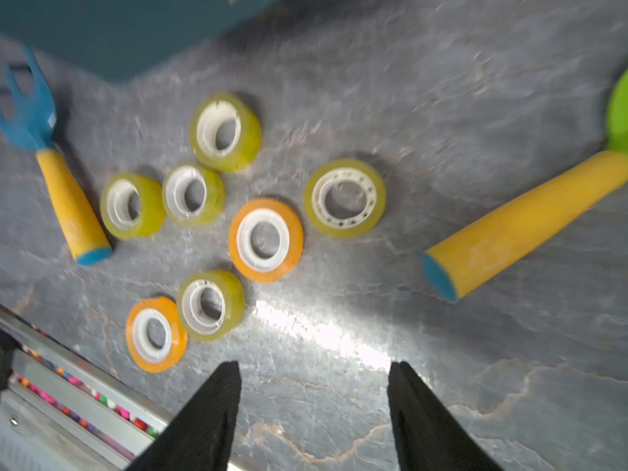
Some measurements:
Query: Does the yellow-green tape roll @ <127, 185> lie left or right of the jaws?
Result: Hmm, left.
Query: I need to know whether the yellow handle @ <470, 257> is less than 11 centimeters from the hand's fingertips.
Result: Yes.
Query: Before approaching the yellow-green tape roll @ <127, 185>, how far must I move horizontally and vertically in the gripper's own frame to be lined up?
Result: You'd move 147 millimeters left and 24 millimeters up.
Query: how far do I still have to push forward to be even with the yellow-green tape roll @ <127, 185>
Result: Roughly 138 millimeters ahead of the tips.
